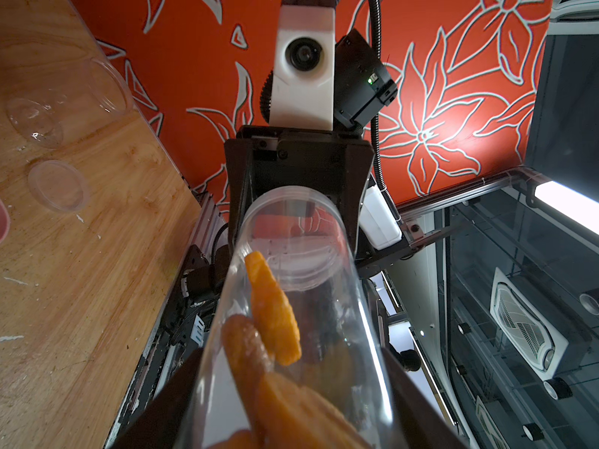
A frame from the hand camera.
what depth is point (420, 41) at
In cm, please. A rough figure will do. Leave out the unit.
58

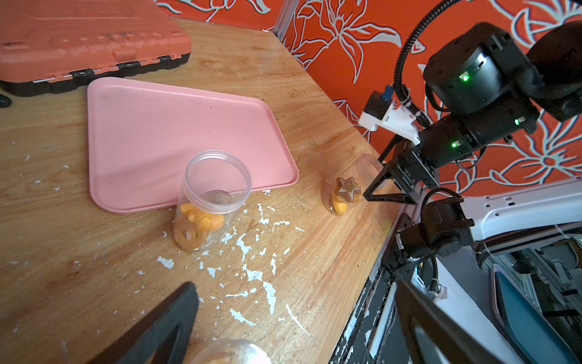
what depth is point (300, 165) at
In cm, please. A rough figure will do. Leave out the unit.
45

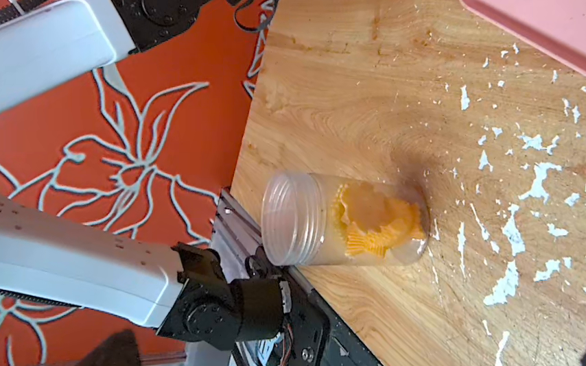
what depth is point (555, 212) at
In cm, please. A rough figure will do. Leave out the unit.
29

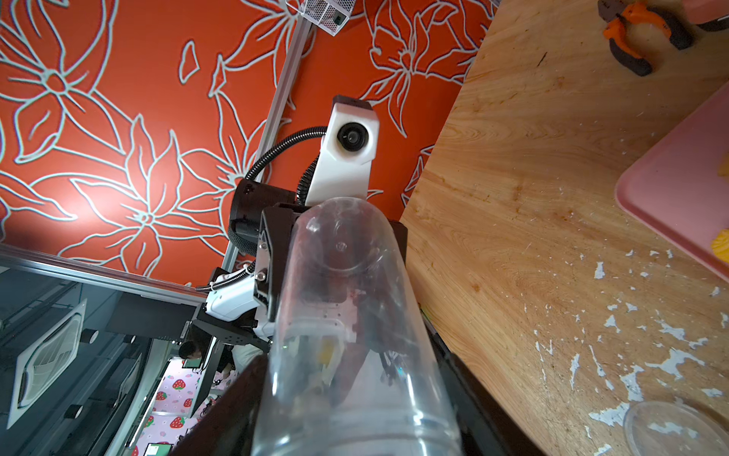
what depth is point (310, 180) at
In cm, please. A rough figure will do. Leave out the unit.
22

